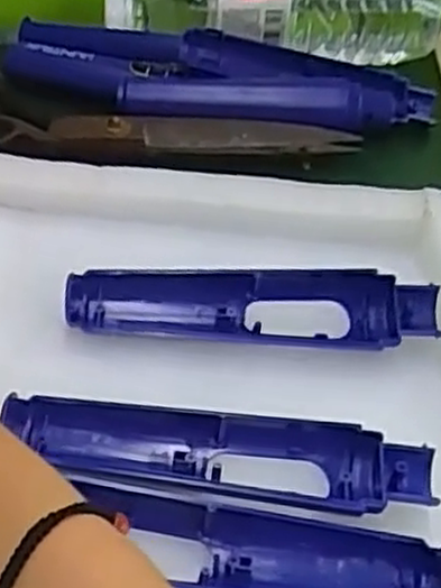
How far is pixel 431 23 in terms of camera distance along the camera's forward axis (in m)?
0.604

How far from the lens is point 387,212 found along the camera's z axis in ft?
1.481

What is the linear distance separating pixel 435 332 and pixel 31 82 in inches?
12.46

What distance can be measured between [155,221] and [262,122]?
12.3cm

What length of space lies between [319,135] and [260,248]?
0.360 feet

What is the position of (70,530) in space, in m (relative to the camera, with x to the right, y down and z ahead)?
(-0.042, 0.066, 0.233)

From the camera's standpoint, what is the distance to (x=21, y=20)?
1.913 ft

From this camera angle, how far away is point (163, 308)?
1.329ft

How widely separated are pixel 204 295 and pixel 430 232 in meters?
0.123

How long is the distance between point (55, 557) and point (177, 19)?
17.94 inches

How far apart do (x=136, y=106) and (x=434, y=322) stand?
0.800 feet

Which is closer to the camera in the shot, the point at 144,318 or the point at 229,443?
the point at 229,443

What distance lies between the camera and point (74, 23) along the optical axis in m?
0.570

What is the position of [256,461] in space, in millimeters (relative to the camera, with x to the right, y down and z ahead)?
(15, 71, 361)

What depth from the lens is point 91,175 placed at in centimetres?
45.2

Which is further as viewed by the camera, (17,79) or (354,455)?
(17,79)

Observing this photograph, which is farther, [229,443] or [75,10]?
[75,10]

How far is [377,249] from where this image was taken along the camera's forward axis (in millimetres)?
451

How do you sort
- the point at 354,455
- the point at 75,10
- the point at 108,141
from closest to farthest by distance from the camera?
the point at 354,455, the point at 108,141, the point at 75,10

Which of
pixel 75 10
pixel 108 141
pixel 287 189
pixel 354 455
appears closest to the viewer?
pixel 354 455

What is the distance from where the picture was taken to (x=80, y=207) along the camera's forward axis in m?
0.453

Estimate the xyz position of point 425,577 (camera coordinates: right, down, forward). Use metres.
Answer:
(0.076, 0.105, 0.321)

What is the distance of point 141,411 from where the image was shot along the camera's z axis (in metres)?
0.351
